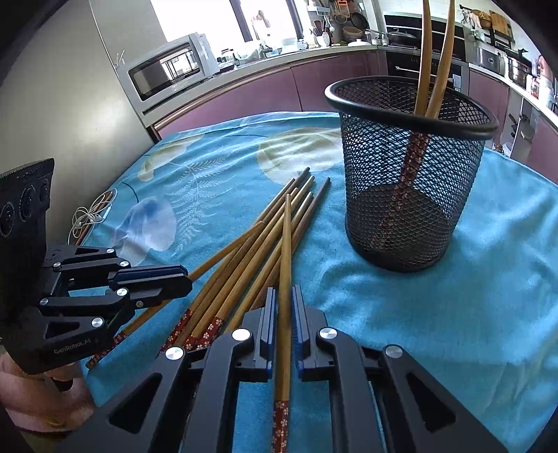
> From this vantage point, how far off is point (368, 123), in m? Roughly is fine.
0.07 meters.
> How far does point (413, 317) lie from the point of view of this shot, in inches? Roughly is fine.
4 inches.
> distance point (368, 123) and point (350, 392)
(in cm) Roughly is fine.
9 centimeters.
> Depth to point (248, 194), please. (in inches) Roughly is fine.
8 inches.
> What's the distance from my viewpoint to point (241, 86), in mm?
682 millimeters.
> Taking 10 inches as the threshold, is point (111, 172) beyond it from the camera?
Yes.
